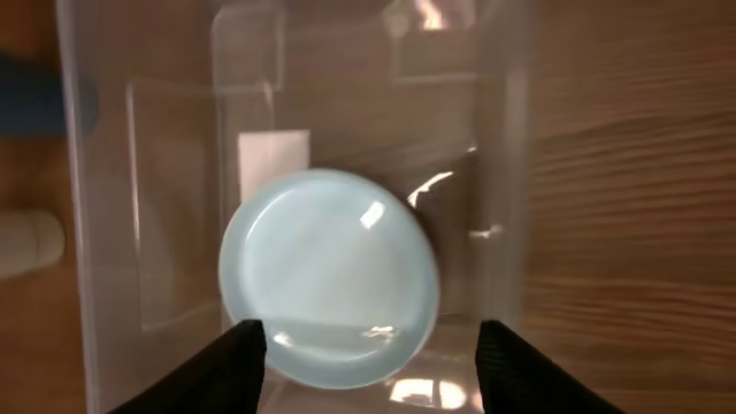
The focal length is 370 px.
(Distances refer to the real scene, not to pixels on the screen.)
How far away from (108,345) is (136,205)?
0.174 m

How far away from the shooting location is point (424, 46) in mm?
306

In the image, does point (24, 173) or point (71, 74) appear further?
point (24, 173)

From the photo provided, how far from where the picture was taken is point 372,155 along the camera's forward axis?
0.326m

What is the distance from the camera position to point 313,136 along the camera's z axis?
0.339 m

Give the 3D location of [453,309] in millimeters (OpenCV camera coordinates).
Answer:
(76, 90, 320)

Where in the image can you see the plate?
(330, 276)

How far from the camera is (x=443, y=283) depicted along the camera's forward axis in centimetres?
32.0

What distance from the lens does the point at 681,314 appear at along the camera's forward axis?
274 mm

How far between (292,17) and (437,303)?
0.276 meters

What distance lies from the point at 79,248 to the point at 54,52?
22.5 cm

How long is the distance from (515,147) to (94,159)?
17.28 inches

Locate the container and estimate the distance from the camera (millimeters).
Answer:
(115, 230), 415 millimeters

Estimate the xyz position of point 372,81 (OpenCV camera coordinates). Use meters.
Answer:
(0.006, -0.107, 0.320)

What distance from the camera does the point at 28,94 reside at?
35.9 cm

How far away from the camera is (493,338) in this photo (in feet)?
0.269

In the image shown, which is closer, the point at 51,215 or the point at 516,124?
the point at 516,124

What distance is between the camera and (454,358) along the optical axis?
32.3 cm
